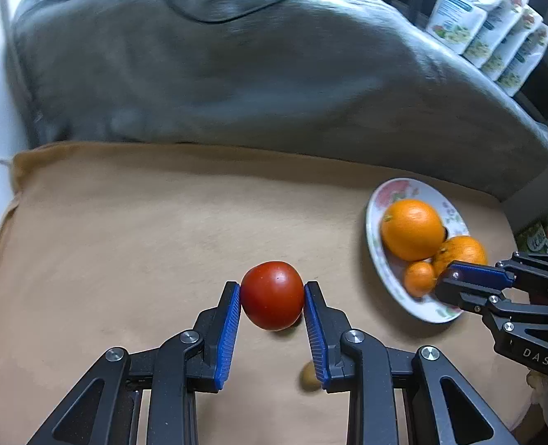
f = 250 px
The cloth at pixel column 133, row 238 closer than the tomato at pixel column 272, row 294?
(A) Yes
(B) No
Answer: B
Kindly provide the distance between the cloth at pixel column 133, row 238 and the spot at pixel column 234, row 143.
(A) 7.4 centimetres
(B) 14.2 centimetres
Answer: B
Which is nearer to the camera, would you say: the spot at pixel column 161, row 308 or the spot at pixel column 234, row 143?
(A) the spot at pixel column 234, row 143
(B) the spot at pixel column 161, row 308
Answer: B
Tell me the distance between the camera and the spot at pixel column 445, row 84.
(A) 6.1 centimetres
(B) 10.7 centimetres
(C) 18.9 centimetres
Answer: C
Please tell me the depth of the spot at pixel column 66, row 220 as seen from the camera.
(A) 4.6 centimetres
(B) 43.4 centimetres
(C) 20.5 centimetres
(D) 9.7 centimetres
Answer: C
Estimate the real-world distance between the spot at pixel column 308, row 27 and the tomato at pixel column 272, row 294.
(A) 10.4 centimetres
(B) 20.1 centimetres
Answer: B
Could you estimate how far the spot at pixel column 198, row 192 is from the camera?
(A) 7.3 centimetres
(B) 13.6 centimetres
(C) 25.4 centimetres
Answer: C
